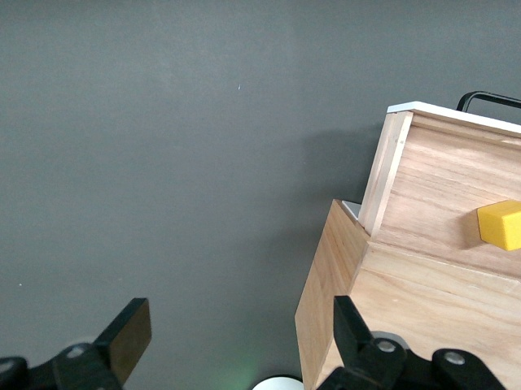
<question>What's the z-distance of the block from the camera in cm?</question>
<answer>~39.9 centimetres.</answer>
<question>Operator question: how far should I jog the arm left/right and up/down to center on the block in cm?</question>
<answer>Right: 31.3 centimetres, up: 1.5 centimetres.</answer>
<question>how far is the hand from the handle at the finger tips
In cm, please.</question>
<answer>~40.7 centimetres.</answer>
